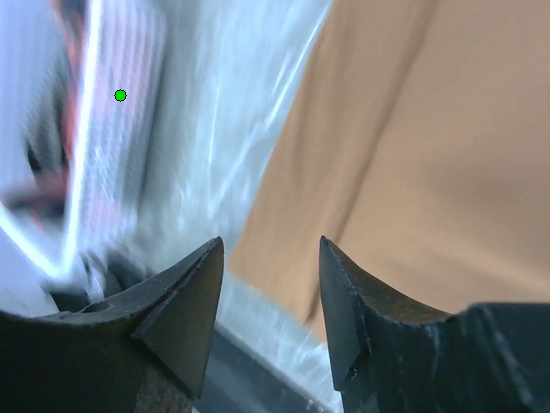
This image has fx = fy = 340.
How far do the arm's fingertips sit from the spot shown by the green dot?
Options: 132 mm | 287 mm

287 mm

